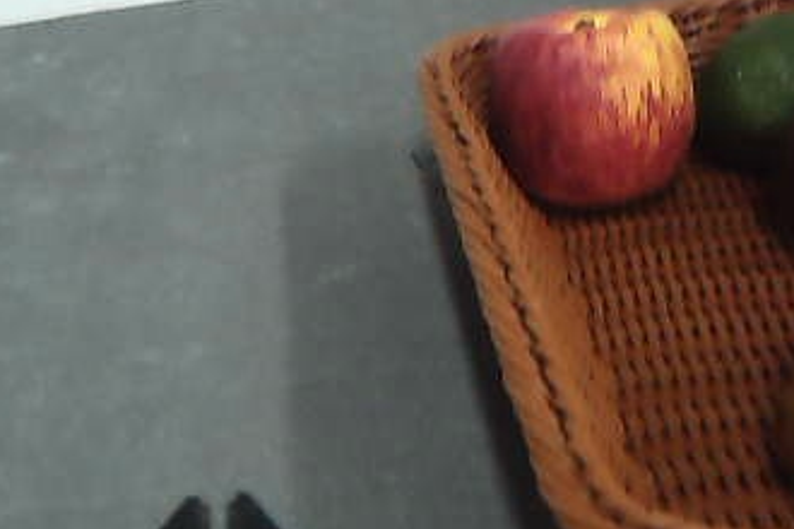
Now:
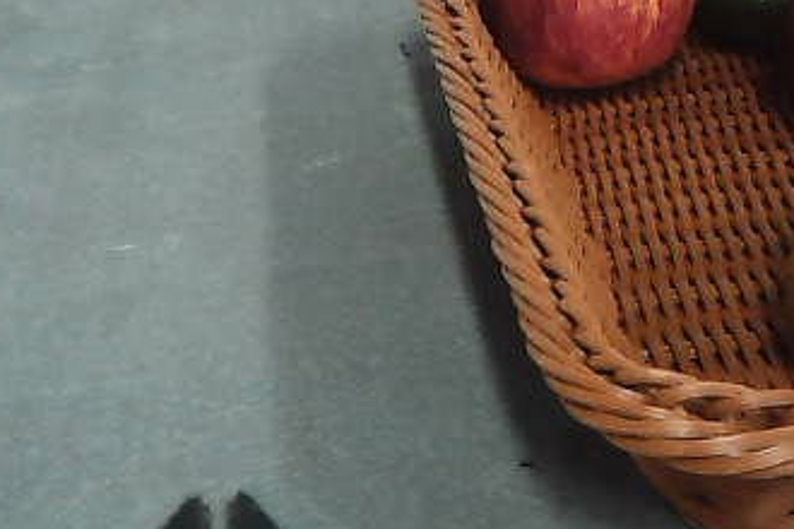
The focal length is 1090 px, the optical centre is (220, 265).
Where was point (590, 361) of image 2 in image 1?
[597, 503]
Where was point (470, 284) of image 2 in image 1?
[482, 401]
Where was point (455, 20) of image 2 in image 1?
[465, 149]
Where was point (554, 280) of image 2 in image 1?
[562, 419]
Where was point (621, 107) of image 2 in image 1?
[626, 224]
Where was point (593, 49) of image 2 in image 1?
[597, 173]
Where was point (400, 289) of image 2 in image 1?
[415, 405]
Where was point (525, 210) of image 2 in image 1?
[534, 347]
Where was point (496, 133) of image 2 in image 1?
[505, 266]
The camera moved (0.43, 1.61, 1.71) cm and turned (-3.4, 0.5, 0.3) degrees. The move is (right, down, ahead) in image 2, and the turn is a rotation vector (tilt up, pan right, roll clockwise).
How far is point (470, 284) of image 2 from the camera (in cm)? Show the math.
Same point in image 1: (482, 401)
Lens distortion: small
With the camera's turn undone = (482, 401) rotated by (3.4, -0.5, -0.3) degrees = (471, 334)
Parallax in y = 334 - 284 = 50 px
Pixels from centre = 334 - 265 = 69 px
Depth = (focal length × move down - pixels from centre × move ahead) / parallax = (1090 × 1.61 - 69 × 1.71) / 50 = (1754.9 - 117.99) / 50 = 1636.91 / 50 = 32.7 cm
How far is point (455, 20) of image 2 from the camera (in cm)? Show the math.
Same point in image 1: (465, 149)
Lens distortion: small
With the camera's turn undone = (465, 149) rotated by (3.4, -0.5, -0.3) degrees = (456, 82)
Parallax in y = 82 - 20 = 62 px
Pixels from centre = 82 - 265 = -183 px
Depth = (focal length × move down - pixels from centre × move ahead) / parallax = (1090 × 1.61 - (-183) × 1.71) / 62 = (1754.9 - (-312.93)) / 62 = 2067.83 / 62 = 33.4 cm
